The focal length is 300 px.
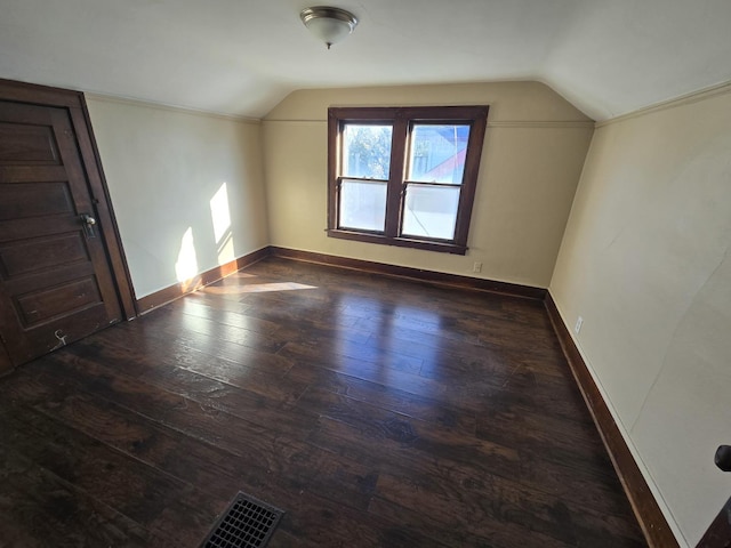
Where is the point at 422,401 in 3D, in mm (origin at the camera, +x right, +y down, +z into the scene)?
(372, 838, 1980)

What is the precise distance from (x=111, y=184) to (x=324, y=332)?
85.2 inches

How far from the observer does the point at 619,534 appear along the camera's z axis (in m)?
1.31

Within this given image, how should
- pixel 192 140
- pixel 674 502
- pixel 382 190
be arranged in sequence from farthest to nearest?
pixel 382 190
pixel 192 140
pixel 674 502

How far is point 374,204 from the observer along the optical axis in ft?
12.7

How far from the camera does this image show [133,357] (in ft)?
7.42

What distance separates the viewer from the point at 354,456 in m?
1.60

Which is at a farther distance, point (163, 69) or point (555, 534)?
point (163, 69)

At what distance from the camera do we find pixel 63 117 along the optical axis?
7.04ft

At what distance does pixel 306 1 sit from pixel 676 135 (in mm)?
2109

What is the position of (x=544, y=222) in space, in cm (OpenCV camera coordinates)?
(190, -55, 319)

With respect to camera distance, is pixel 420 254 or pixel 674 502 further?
pixel 420 254

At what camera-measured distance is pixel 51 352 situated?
7.47 ft

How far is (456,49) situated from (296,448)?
2845mm

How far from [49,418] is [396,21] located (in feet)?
10.2

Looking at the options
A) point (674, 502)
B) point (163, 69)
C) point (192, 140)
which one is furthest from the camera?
point (192, 140)

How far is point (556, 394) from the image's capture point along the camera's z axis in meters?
2.09

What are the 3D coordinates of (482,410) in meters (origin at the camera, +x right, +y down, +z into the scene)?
(0.75, 0.87, 1.93)

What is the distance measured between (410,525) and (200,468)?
3.44 feet

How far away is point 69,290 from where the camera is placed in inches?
92.8

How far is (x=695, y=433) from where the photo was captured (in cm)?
117

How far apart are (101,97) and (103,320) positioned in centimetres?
179

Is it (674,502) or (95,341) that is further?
(95,341)
